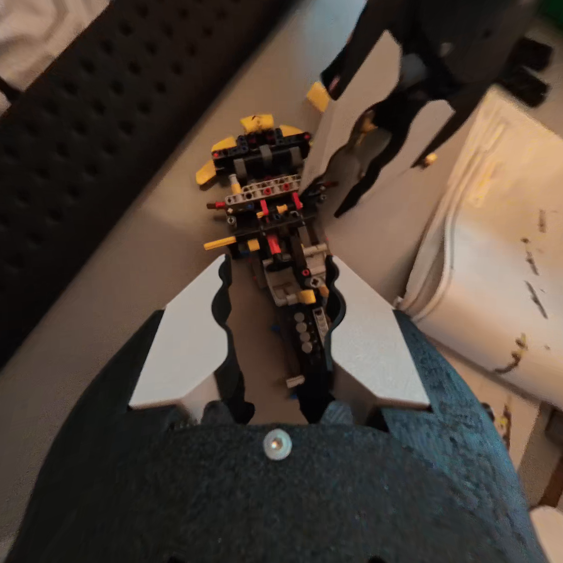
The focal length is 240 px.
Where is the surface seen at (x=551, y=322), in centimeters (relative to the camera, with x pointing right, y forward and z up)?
(24.0, 21.0, -3.7)

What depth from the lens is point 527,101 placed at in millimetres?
265

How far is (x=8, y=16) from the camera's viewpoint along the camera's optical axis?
183 millimetres

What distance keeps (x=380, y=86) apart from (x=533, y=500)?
413 millimetres

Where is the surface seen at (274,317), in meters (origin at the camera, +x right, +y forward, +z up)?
(-0.006, 0.217, -0.033)

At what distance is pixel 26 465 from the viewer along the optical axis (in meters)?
0.18

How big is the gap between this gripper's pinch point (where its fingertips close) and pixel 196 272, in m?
0.10

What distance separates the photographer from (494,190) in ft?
0.83

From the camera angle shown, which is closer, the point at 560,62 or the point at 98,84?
the point at 98,84

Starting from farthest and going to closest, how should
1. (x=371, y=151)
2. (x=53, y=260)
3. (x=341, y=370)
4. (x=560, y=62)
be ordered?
1. (x=560, y=62)
2. (x=371, y=151)
3. (x=53, y=260)
4. (x=341, y=370)

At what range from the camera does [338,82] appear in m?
0.15

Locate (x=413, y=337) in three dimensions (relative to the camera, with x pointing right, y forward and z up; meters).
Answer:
(0.044, 0.080, -0.019)

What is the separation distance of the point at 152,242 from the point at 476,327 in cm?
28.4

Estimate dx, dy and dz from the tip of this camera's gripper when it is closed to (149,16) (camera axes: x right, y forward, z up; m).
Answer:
(-0.107, 0.040, 0.201)

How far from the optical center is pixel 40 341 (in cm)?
19.0

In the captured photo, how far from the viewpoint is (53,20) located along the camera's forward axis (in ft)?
0.68

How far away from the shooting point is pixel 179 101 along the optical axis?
0.20 meters

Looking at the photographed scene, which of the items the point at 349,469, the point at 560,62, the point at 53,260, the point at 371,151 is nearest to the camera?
the point at 349,469

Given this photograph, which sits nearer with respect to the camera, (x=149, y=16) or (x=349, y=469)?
(x=349, y=469)

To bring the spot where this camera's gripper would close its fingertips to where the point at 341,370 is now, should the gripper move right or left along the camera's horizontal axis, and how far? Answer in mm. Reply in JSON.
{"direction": "right", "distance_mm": 18}

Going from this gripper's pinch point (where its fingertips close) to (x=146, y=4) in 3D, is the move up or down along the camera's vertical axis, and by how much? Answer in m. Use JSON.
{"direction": "up", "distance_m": 0.210}

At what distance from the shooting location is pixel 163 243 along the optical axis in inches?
8.14

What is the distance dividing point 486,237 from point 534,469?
24.7 centimetres

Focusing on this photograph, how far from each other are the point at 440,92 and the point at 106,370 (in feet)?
0.77

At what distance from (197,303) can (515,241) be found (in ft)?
1.06

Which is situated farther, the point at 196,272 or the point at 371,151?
the point at 371,151

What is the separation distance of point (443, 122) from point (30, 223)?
30.6cm
